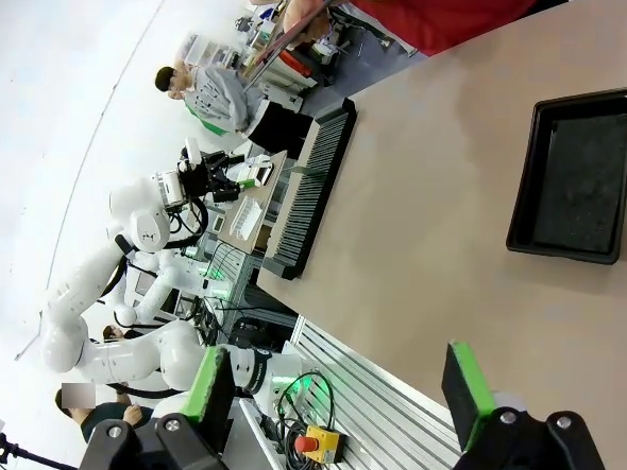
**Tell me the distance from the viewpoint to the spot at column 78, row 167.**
422.6 centimeters

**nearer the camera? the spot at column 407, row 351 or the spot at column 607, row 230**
the spot at column 607, row 230

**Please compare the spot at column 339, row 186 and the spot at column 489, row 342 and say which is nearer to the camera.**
the spot at column 489, row 342

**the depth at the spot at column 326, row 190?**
93.1 centimeters

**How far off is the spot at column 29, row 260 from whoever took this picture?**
408.3 centimeters

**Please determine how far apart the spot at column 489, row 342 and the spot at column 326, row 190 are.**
60.6 centimeters

